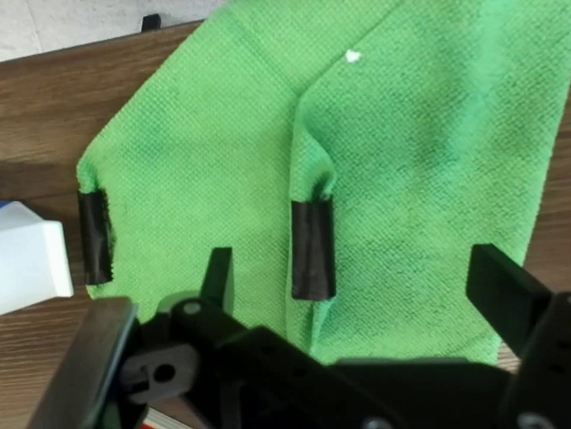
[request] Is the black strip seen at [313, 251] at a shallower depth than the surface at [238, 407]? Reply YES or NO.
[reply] NO
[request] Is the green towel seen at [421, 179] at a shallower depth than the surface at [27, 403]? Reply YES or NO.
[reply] YES
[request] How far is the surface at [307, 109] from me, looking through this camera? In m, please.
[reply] Looks like 0.193 m.
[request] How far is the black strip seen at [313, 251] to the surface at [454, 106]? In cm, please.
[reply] Approximately 8.8 cm.
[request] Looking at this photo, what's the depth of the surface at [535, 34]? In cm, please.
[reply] The surface at [535, 34] sits about 17.5 cm away.
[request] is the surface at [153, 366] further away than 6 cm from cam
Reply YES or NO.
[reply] YES
